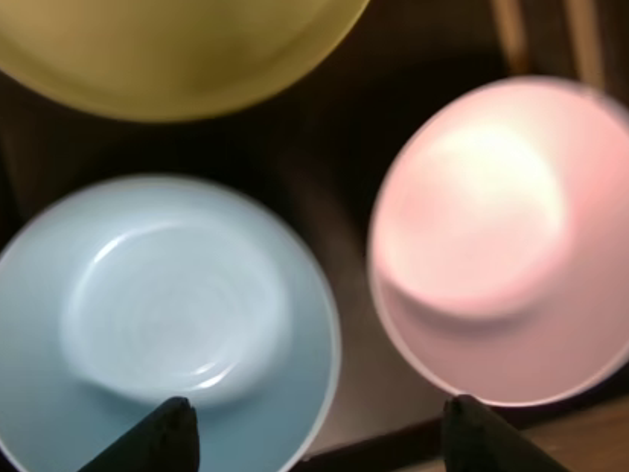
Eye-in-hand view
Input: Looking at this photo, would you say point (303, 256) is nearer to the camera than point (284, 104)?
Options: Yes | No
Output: Yes
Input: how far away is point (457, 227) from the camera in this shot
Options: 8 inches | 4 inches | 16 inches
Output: 8 inches
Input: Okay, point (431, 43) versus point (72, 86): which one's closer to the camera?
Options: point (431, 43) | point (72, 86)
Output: point (72, 86)
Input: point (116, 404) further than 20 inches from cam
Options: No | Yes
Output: No
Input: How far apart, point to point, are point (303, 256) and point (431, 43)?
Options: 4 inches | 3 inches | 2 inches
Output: 4 inches
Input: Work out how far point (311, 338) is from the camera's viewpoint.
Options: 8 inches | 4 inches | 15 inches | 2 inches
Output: 8 inches
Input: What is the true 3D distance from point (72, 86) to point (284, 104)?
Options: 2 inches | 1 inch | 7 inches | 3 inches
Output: 3 inches
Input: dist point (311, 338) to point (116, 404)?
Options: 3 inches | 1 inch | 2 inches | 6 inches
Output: 3 inches
